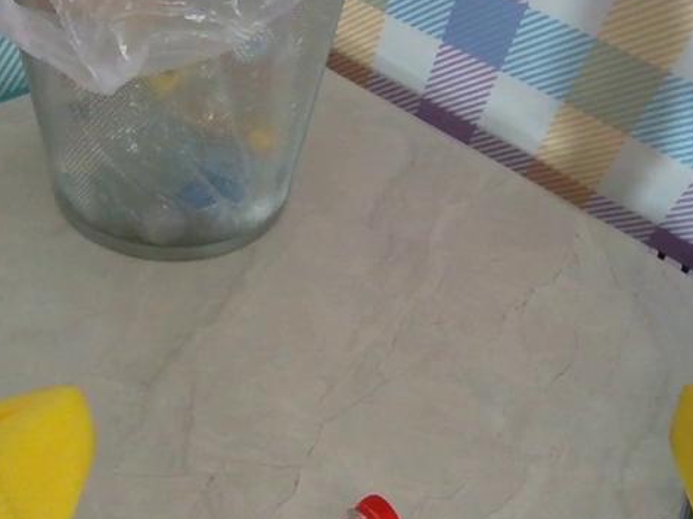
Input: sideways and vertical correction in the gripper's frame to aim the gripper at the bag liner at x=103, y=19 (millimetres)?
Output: 143 millimetres to the left, 24 millimetres up
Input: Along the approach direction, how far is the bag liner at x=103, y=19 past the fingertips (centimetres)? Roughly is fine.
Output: 24 centimetres
